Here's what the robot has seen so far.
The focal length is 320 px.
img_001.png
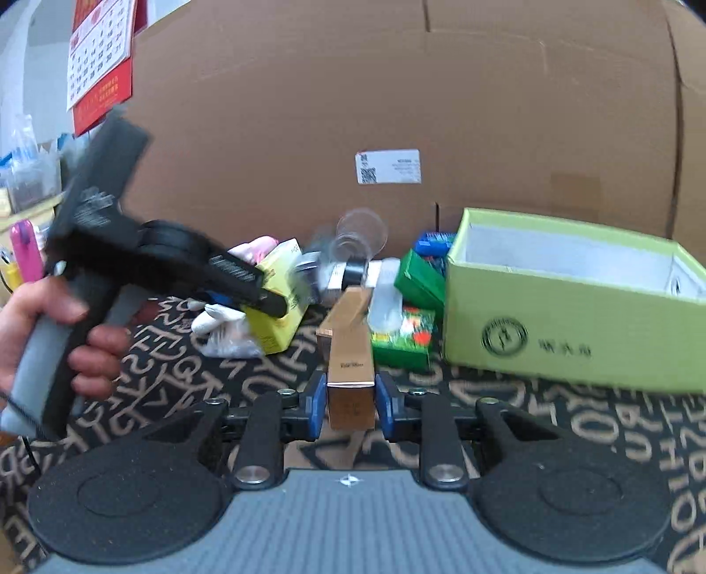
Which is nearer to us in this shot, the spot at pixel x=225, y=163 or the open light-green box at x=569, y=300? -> open light-green box at x=569, y=300
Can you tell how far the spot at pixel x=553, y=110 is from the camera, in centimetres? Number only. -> 27.4
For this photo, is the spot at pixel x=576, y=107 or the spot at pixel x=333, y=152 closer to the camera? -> spot at pixel x=576, y=107
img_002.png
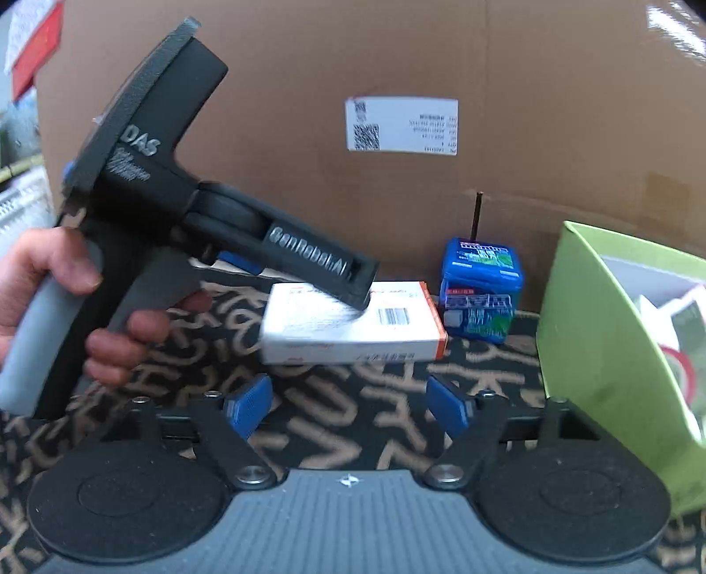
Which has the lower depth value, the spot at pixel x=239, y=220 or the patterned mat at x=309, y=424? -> spot at pixel x=239, y=220
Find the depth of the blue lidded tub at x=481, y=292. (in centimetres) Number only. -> 20.2
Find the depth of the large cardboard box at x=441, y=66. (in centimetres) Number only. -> 17.5
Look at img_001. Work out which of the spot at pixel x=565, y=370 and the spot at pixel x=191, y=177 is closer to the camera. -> spot at pixel x=565, y=370
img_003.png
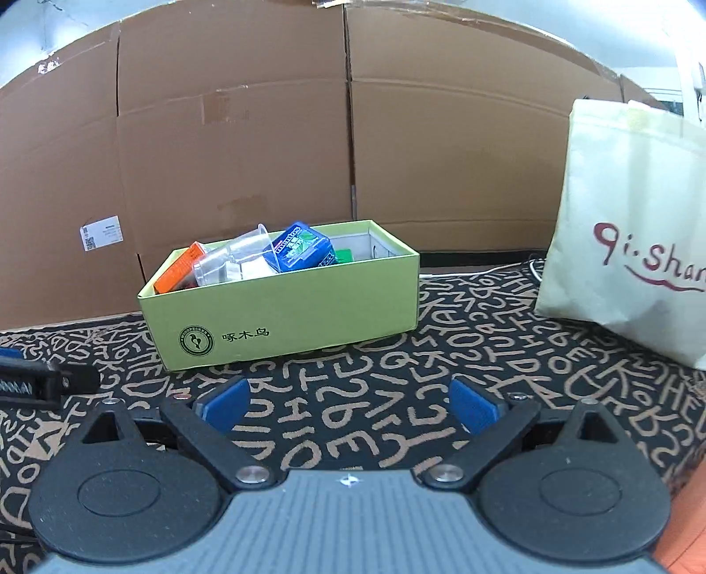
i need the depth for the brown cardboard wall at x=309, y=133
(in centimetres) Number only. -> 39.6
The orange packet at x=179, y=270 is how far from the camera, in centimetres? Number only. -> 28.7
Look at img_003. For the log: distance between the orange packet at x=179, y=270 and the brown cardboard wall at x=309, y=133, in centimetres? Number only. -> 24.7
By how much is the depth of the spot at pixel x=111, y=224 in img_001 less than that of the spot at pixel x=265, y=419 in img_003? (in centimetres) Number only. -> 10.5
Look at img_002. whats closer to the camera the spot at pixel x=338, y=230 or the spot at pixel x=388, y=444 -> spot at pixel x=388, y=444
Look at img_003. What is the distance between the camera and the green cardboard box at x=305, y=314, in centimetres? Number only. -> 26.5
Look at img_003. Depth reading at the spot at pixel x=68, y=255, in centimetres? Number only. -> 37.2
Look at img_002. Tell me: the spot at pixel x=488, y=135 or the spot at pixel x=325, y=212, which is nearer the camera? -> spot at pixel x=488, y=135
